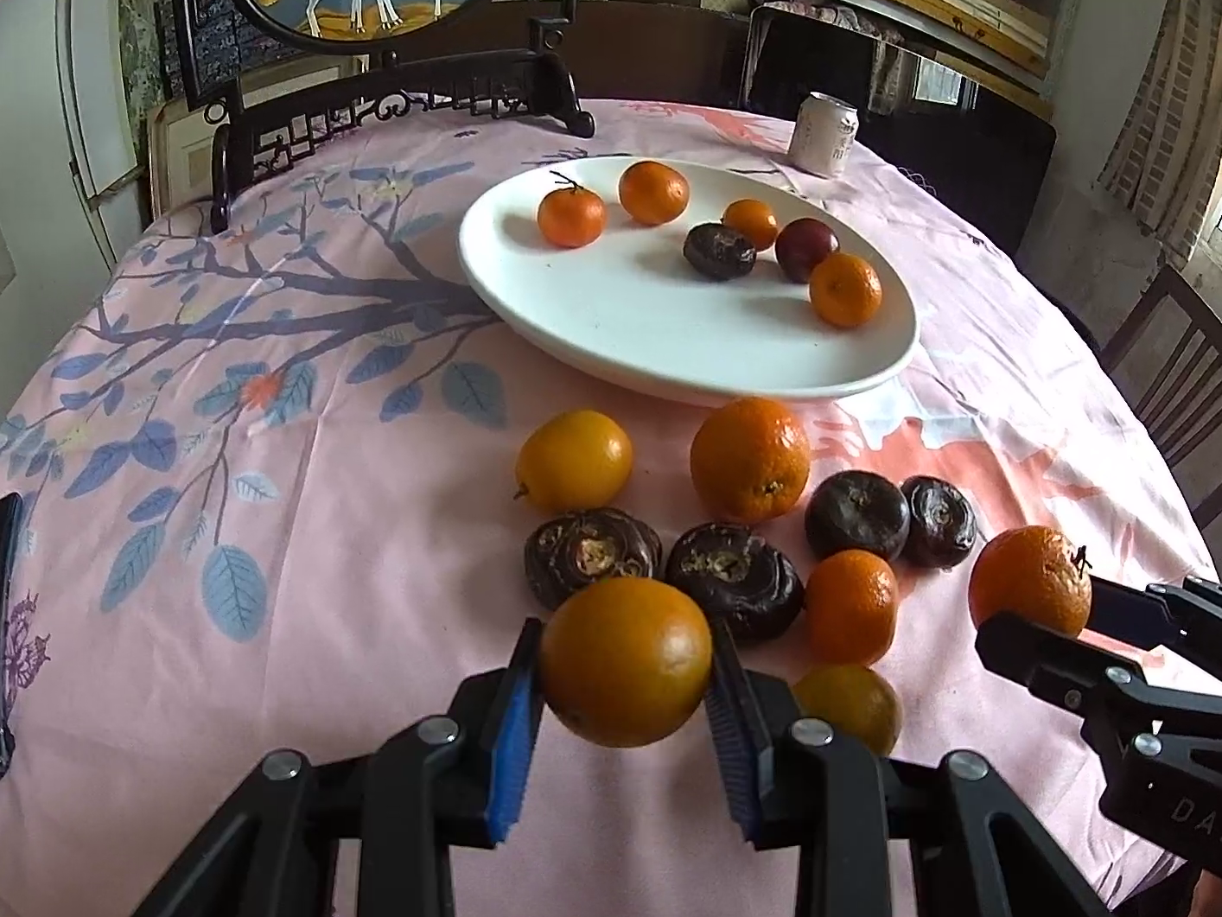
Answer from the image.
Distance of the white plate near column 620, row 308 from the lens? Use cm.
25.8 cm
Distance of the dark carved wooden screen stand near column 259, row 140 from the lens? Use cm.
33.5 cm
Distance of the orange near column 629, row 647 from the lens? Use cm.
9.5 cm
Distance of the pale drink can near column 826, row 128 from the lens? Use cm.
42.0 cm
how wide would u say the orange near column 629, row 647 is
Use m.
0.034 m
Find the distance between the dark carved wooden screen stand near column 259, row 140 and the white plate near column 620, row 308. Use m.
0.436 m
